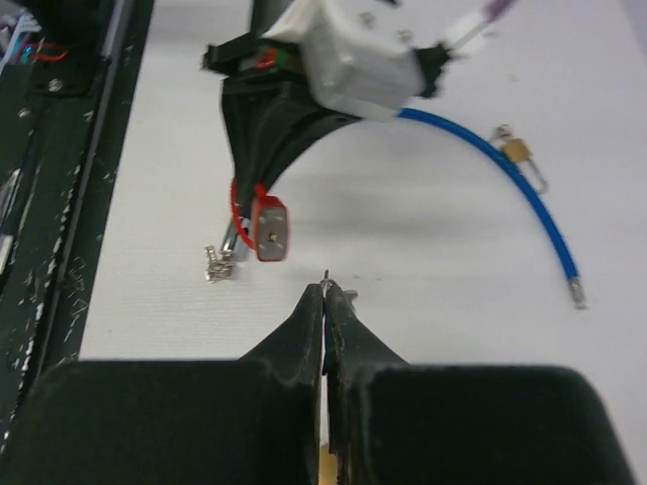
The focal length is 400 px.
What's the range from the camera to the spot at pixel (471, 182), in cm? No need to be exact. 46cm, roughly.
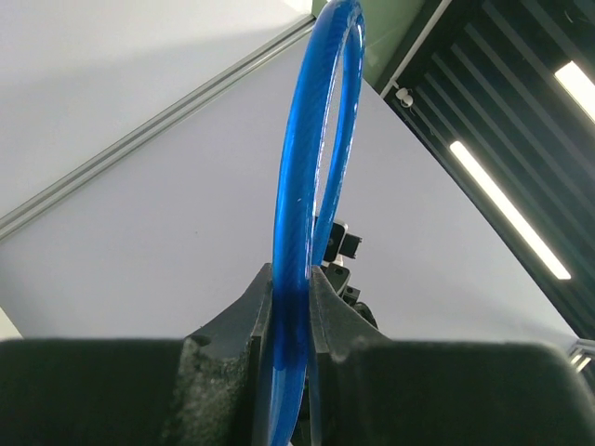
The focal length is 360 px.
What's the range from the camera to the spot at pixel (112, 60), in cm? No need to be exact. 61cm, roughly.
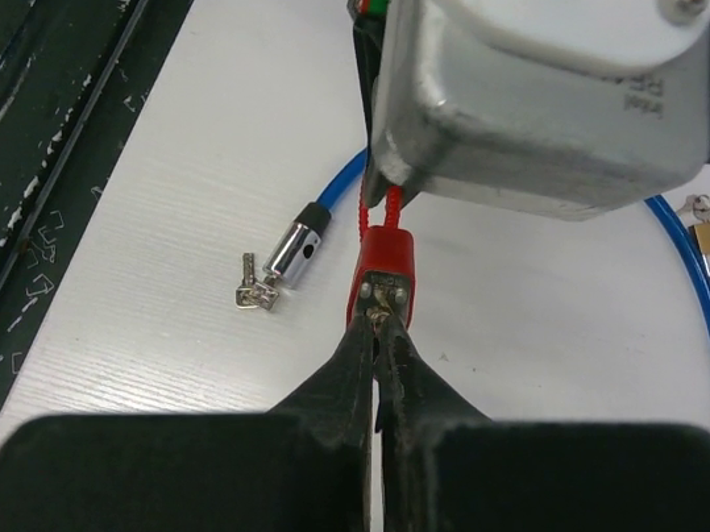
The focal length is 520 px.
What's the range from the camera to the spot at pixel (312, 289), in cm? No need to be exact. 37cm, roughly.
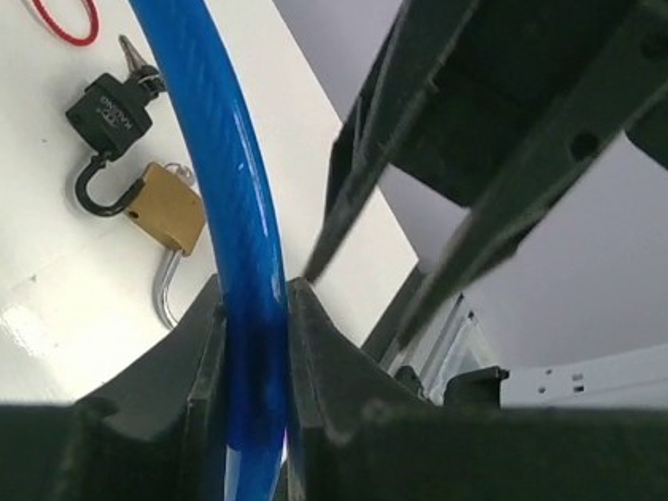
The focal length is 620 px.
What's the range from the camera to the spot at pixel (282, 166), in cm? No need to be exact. 66cm, roughly.
